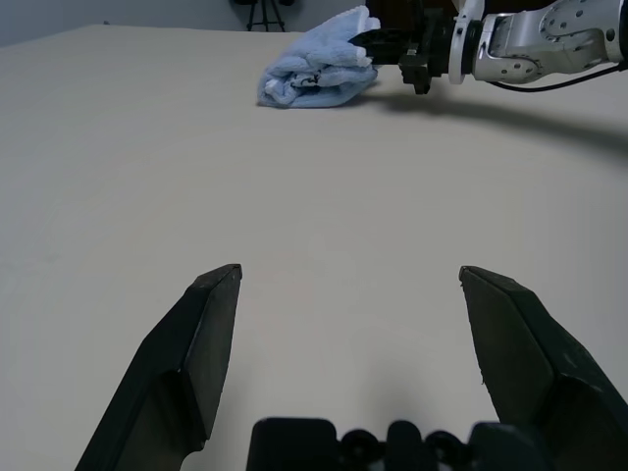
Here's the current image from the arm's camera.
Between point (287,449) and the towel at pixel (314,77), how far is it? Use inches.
17 inches.
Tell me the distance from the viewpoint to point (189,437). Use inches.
3 inches.
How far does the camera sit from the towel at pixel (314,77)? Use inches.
17 inches.
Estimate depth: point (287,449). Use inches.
2 inches.
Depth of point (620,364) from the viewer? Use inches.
7 inches.
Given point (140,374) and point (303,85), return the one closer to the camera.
Point (140,374).
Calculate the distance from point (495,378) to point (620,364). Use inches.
5 inches.
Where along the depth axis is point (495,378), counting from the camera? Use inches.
4 inches.
